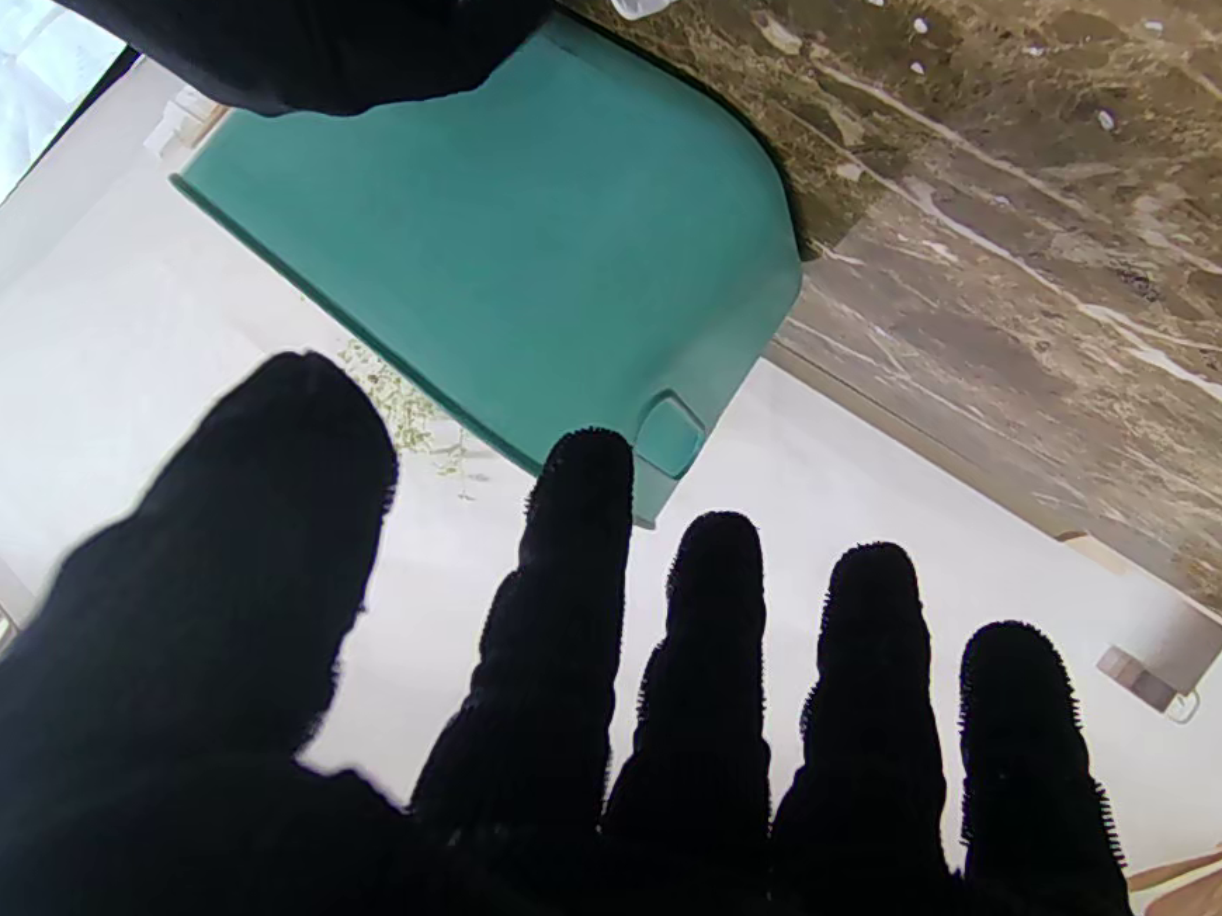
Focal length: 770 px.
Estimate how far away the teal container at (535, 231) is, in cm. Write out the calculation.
True size ~ 14.0 cm
Edge pixels: (398, 369), (650, 65)
Size in the image = sqrt((650 - 398)**2 + (369 - 65)**2) = 395 px
Distance from the camera = focal length * true size / size in the image = 770 * 14.0 / 395 = 27.3 cm
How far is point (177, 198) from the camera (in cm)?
85.5
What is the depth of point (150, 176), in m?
0.880
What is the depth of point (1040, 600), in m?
0.540
